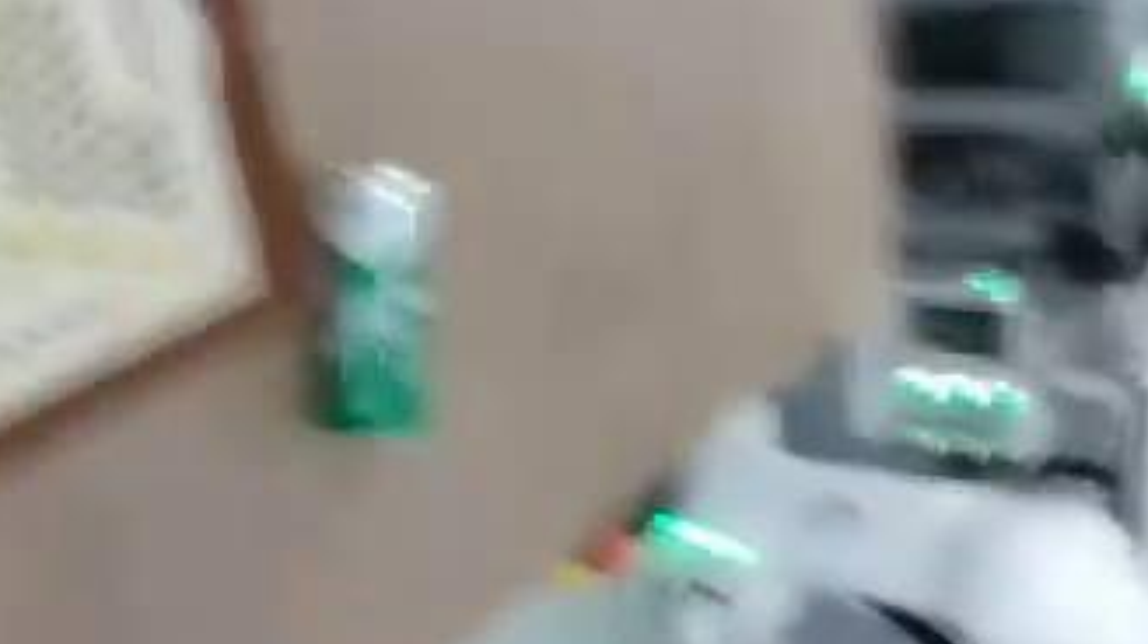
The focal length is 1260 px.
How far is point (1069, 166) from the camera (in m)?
2.738
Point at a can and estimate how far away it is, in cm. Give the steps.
Position in the image: (379, 208)
Opposite edges: (369, 430), (384, 161)
Size in the image = sqrt((384 - 369)^2 + (430 - 161)^2) = 269 px
True size ≈ 13.5 cm
Distance from the camera = focal length * true size / size in the image = 1260 * 13.5 / 269 = 63.2 cm
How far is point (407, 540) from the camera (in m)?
0.721
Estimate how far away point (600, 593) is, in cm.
111.3
